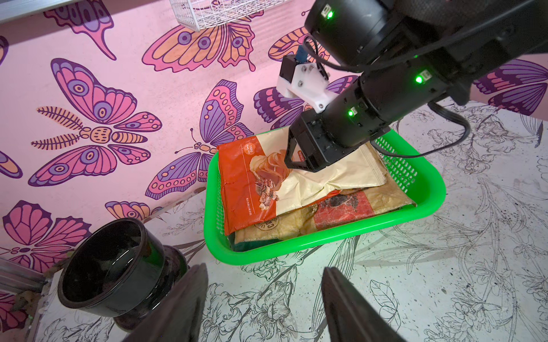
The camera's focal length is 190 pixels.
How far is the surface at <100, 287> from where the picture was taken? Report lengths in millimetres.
It's roughly 235mm from the lens.

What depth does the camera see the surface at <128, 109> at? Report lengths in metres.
I'd say 0.372m.

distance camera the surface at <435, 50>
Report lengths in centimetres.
Its depth is about 11.9cm.

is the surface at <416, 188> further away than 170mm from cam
Yep

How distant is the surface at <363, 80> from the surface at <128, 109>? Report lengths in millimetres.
About 407mm apart.

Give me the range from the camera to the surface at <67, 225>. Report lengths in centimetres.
42.5cm.

